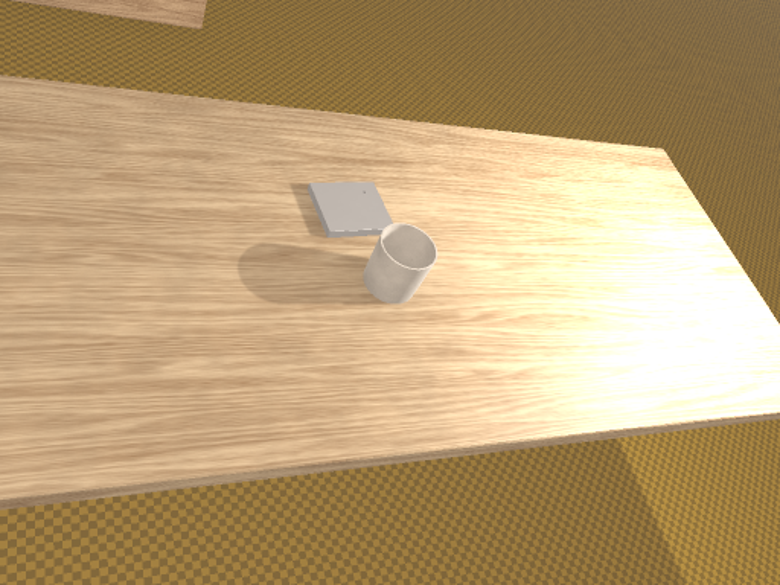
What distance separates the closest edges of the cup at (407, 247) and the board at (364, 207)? 1.9 inches
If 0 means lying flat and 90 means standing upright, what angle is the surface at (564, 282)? 0 deg
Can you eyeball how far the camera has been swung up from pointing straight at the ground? 44 deg
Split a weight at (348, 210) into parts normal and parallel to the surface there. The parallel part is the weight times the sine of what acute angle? 0 deg
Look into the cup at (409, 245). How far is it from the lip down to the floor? 3.1 inches
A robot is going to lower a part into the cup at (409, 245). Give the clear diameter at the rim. 3.1 inches
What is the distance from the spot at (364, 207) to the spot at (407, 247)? 4.3 inches
